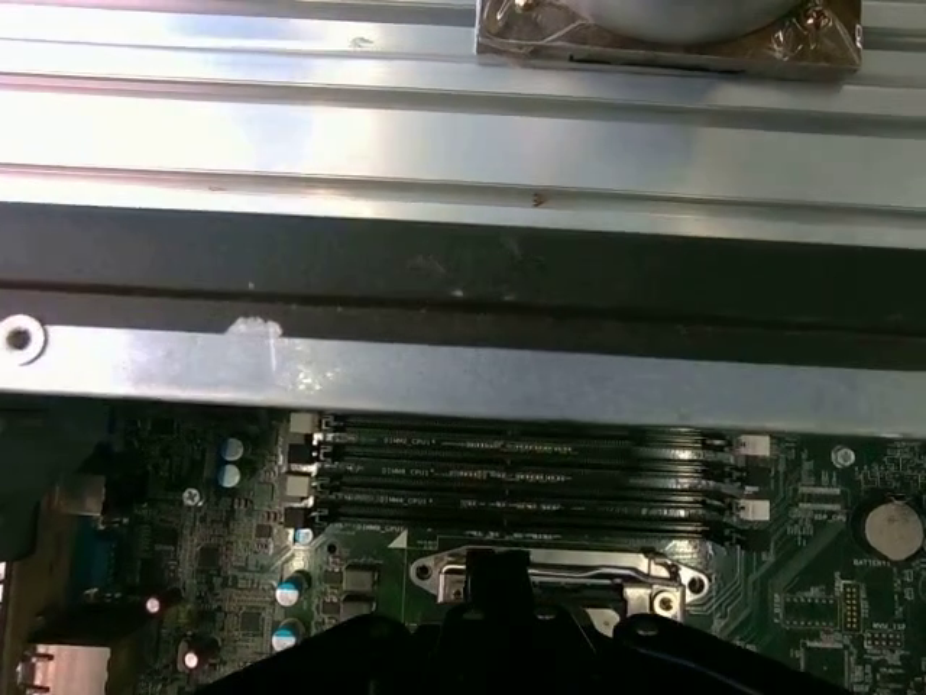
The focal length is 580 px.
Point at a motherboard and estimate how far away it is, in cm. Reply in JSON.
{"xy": [255, 529], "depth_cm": 19.9}
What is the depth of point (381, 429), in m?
0.199
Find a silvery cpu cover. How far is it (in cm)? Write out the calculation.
Location: (808, 39)
Opposite edges: (478, 39), (861, 39)
Size in pixels = 861 − 478 = 383 px
Real size ≈ 15.9 cm
Distance = focal length × real size / size in pixels = 580 × 15.9 / 383 = 24.1 cm
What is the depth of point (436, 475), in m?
0.200
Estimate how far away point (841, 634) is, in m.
0.196
